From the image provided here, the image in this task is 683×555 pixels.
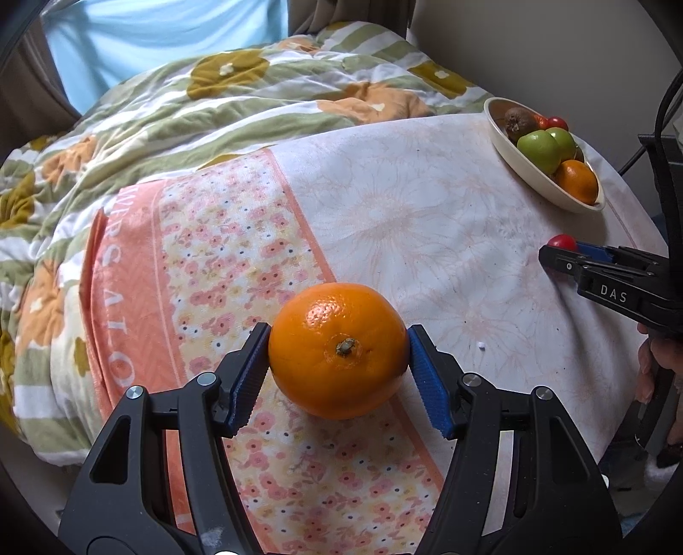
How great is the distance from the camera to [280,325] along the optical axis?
0.10 metres

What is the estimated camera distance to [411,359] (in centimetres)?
10.4

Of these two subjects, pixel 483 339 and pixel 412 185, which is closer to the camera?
pixel 483 339

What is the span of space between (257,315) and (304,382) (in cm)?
7.0

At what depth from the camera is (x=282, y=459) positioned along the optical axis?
0.357 feet

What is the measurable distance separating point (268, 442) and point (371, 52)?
1.08 m

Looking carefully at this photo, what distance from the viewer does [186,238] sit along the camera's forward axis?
166 millimetres

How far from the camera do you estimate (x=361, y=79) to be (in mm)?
607

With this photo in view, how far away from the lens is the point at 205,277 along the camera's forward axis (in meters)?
0.15

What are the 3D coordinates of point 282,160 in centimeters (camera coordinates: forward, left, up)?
(20.6, 4.9, 8.4)

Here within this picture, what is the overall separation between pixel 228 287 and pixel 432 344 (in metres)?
0.12

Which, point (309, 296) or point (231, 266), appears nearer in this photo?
point (309, 296)

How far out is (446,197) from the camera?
199 millimetres

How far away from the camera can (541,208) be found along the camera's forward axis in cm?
20.9

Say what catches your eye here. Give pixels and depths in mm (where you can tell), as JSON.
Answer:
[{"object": "striped flowered quilt", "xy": [214, 98], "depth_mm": 545}, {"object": "black cable", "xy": [666, 98]}, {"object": "orange", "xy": [338, 350], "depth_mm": 87}]

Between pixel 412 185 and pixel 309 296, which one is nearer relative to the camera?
pixel 309 296

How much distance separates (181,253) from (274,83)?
0.61m

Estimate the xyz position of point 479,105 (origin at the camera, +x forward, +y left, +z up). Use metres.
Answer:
(0.584, -0.402, 0.450)
